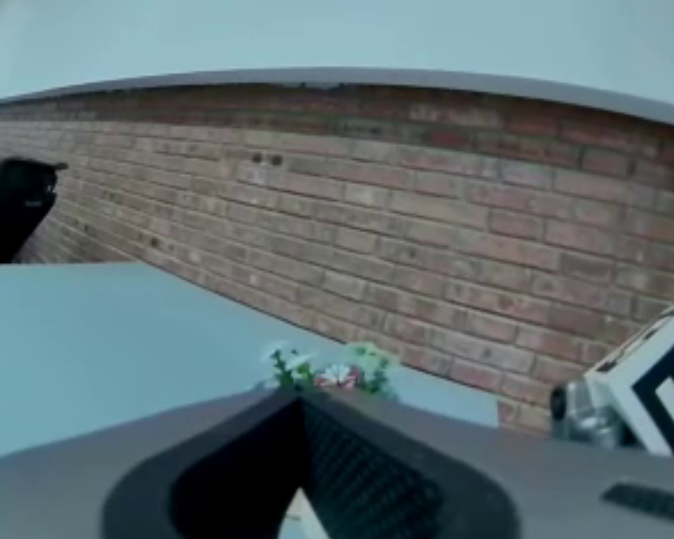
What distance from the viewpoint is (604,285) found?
67.1 centimetres

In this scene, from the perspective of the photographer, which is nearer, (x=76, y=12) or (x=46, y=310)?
(x=46, y=310)

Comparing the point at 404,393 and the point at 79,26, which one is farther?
the point at 79,26

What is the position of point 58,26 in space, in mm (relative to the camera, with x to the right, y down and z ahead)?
(-1534, -1304, 1248)

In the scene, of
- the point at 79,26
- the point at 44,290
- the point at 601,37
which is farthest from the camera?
the point at 79,26

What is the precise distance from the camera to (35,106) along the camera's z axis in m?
1.616

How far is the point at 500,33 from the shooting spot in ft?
1.886

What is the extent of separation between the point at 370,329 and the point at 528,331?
0.369 meters

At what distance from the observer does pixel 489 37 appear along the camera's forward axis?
0.584m

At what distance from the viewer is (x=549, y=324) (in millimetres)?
719

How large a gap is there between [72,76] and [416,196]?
160.6 centimetres

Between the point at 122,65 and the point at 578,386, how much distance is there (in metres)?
1.498

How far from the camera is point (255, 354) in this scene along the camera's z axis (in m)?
0.729

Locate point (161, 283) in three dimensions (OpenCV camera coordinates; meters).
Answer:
(-0.546, 0.055, 1.005)

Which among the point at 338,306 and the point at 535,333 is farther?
the point at 338,306

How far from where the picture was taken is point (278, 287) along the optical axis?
0.964 m

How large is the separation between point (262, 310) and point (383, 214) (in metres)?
0.443

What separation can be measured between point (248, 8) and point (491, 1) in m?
0.652

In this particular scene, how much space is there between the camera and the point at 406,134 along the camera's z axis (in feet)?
2.643

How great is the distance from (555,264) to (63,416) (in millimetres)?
921

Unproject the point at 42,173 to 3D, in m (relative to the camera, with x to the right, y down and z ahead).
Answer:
(-1.038, -0.310, 0.934)

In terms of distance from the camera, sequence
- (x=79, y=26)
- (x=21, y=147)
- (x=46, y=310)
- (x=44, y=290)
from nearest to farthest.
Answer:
1. (x=46, y=310)
2. (x=44, y=290)
3. (x=79, y=26)
4. (x=21, y=147)

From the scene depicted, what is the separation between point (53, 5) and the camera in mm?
1293
